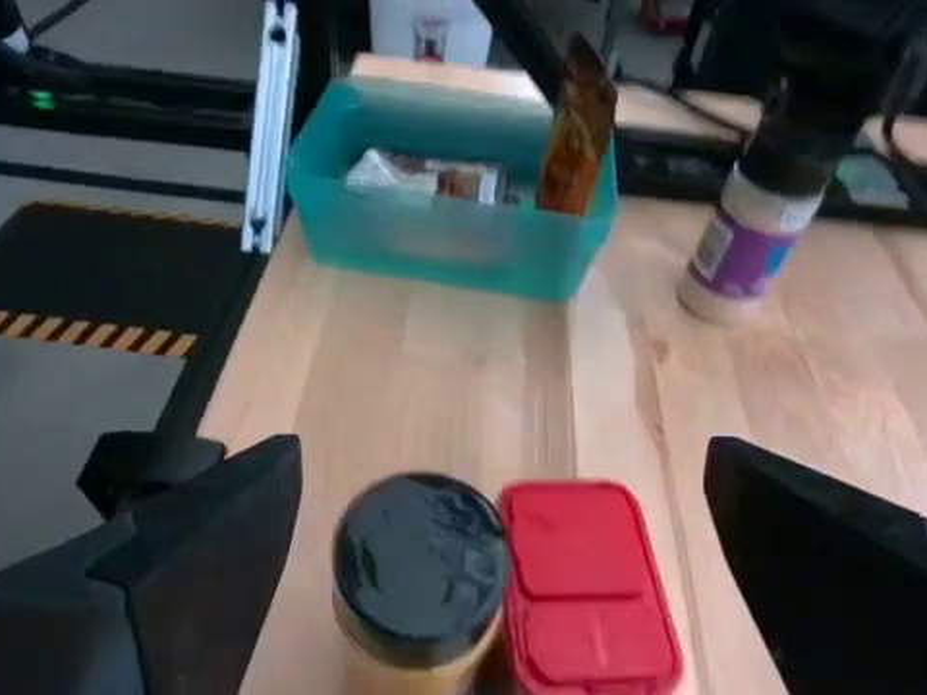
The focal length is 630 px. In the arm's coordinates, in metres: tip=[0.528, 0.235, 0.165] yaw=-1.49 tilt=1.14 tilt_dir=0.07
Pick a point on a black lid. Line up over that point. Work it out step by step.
Black lid: pixel (421, 553)
Going straight down, the gripper lands at: (487, 590)
Offset right in the image: about -0.015 m
Offset up in the image: about 0.008 m
Image right, in the arm's axes = (cos(yaw), sin(yaw)) = (cos(-1.49), sin(-1.49)) = (0.081, -0.997)
Image up, in the arm's axes = (-sin(yaw), cos(yaw)) = (0.997, 0.081)
Move = offset right * image right + offset up * image up = -0.015 * (0.081, -0.997) + 0.008 * (0.997, 0.081) = (0.007, 0.016) m
Goal = tip + move = (0.528, 0.235) + (0.007, 0.016) = (0.535, 0.251) m
Distance to move = sqrt(0.007^2 + 0.016^2) = 0.017 m
Lined up to begin with (within 0.02 m)? 0.017 < 0.02, so yes
